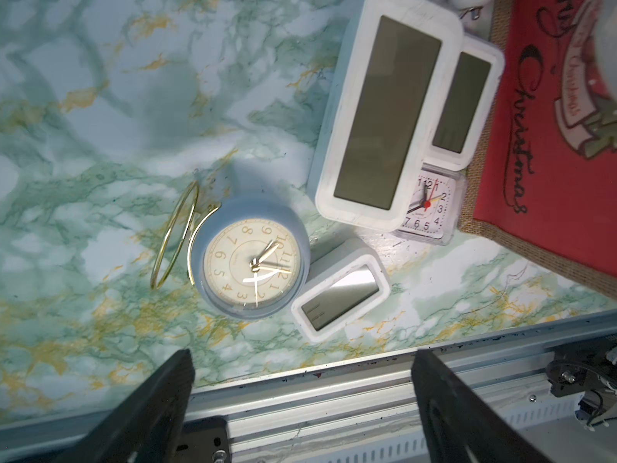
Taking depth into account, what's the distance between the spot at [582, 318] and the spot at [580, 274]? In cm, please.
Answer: 26.3
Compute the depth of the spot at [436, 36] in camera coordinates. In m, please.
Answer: 0.165
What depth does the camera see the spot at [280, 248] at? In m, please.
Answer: 0.188
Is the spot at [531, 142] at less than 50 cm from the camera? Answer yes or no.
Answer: yes
